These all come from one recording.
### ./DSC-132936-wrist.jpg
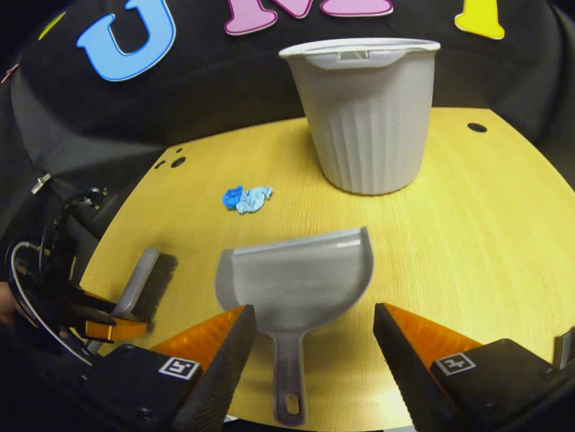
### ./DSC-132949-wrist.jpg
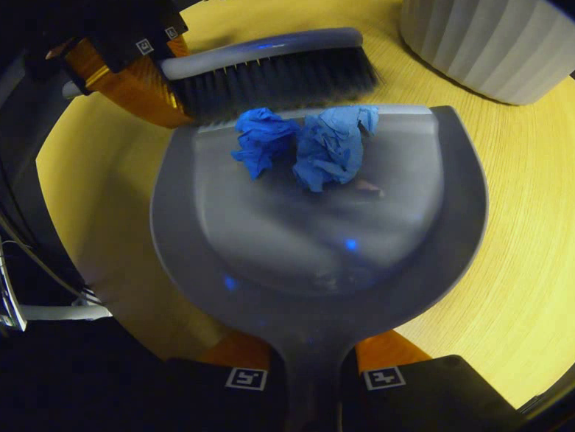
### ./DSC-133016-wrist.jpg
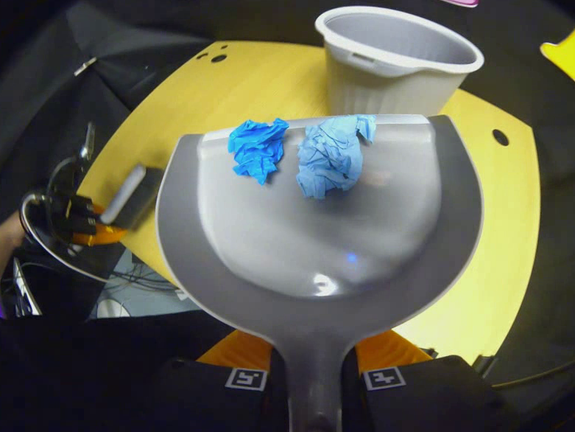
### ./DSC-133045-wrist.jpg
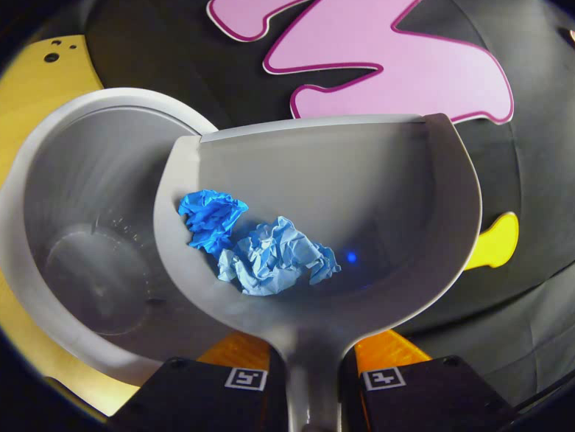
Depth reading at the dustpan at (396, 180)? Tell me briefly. Somewhere near 0.135m.
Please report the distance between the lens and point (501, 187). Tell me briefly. Roughly 0.270m from the viewpoint.
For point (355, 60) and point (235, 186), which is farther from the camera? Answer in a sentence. Point (355, 60) is the farther one.
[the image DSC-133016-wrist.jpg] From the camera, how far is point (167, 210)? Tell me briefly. Approximately 0.139m.
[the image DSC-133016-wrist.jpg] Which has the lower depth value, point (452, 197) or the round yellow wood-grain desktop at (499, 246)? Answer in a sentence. It's point (452, 197).
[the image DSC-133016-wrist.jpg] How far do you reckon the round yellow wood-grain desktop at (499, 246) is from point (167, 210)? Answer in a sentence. They're about 0.439m apart.
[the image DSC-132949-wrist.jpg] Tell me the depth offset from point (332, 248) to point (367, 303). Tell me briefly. Roughly -0.020m.
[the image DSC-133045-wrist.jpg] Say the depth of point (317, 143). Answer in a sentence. I'd say 0.144m.
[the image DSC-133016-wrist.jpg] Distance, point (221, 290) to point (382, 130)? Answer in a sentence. The distance is about 0.153m.
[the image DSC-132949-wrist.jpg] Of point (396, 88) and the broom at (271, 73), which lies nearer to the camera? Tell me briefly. Should be the broom at (271, 73).
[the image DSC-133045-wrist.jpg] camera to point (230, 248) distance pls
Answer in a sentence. It's roughly 0.150m from the lens.
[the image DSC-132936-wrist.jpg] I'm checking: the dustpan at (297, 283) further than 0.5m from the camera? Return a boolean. false
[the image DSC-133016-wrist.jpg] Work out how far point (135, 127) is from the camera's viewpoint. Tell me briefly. Looks like 0.470m.
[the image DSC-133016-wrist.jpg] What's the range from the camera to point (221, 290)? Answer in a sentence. The depth is 0.126m.
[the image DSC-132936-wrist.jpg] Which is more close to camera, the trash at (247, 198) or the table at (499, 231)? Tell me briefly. The table.
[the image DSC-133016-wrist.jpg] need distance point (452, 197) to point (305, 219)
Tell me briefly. Best guess: 0.094m.
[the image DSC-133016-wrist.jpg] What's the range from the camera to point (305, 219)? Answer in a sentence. I'd estimate 0.148m.
